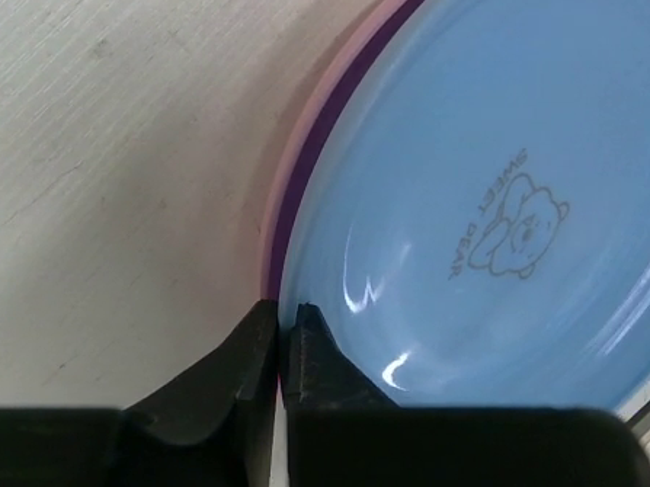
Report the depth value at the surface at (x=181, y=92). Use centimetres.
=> Roughly 14.8 centimetres
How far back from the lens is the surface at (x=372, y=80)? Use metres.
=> Roughly 0.141 metres
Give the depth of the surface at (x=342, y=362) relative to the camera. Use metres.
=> Roughly 0.101 metres
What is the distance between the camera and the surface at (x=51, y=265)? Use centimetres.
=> Roughly 15.3 centimetres
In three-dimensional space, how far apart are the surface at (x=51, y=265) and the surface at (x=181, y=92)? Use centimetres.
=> Roughly 5.9 centimetres
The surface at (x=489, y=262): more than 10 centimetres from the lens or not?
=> Yes
